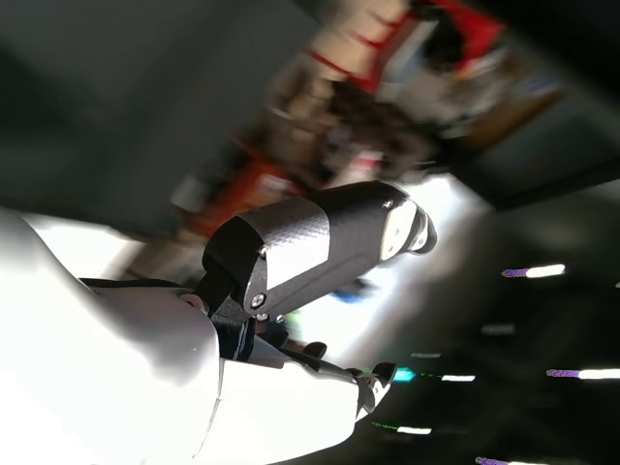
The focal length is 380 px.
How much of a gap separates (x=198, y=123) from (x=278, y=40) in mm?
139

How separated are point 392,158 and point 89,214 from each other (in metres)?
2.122

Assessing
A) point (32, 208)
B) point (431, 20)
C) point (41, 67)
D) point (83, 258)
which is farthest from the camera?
point (431, 20)

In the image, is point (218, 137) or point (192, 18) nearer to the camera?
point (192, 18)

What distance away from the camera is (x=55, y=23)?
0.708 feet

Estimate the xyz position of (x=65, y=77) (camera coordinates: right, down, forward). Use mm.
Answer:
(-161, -103, 244)

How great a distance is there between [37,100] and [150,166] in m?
0.163

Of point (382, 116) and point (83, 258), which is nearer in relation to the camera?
point (83, 258)

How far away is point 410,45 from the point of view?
1.733m

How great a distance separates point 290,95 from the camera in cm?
245.5

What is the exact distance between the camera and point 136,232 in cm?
47.2

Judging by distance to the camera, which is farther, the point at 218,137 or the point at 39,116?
the point at 218,137

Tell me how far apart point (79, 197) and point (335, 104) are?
216.8 centimetres

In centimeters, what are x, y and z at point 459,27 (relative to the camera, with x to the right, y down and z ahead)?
(66.1, -93.6, 170.2)

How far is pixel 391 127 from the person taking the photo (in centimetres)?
220.9

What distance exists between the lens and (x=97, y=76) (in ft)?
0.867

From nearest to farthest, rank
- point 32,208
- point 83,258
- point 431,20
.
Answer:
point 32,208, point 83,258, point 431,20

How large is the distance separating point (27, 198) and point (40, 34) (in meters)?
0.129

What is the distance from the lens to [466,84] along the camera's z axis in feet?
11.052

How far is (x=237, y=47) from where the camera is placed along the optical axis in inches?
15.17

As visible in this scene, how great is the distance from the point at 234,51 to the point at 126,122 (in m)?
0.137

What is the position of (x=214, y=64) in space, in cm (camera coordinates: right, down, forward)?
(-9.7, -16.8, 37.3)

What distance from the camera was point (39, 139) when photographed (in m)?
0.260
